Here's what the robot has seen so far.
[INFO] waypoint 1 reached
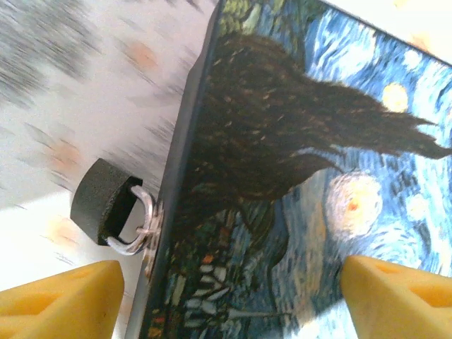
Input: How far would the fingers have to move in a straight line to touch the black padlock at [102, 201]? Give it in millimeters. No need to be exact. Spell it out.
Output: sixty-one millimetres
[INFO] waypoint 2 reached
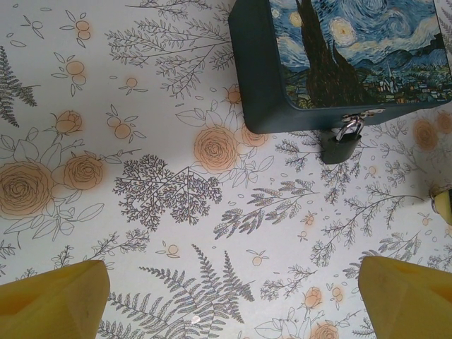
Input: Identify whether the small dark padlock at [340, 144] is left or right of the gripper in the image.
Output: right
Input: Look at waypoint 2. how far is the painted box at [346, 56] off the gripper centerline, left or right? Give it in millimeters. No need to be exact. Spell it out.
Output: eighty-six millimetres to the right
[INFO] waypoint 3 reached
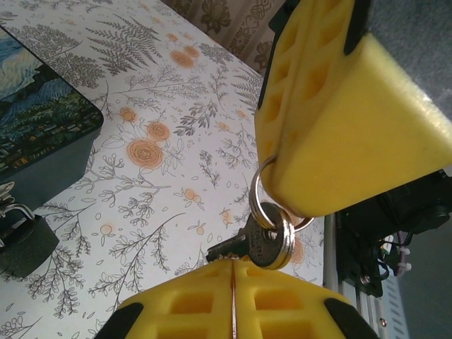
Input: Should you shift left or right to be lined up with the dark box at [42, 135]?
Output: left
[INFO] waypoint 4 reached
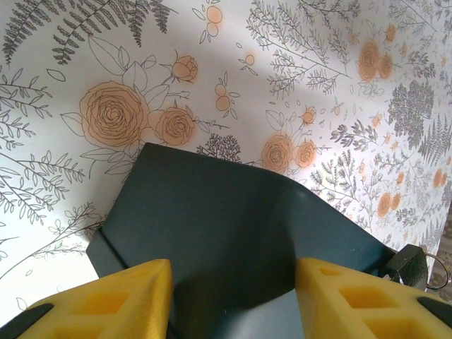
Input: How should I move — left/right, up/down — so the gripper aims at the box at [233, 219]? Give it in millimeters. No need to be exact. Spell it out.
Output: zero millimetres to the left; fourteen millimetres up
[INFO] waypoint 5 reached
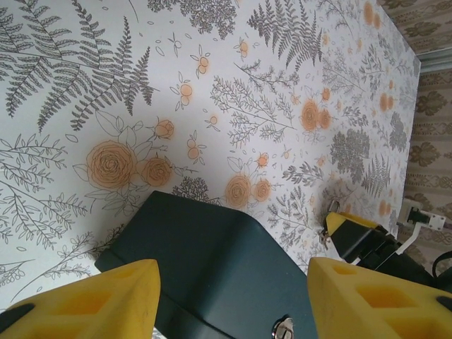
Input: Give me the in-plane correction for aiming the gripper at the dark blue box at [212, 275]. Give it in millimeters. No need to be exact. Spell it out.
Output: ten millimetres to the left; forty-one millimetres down
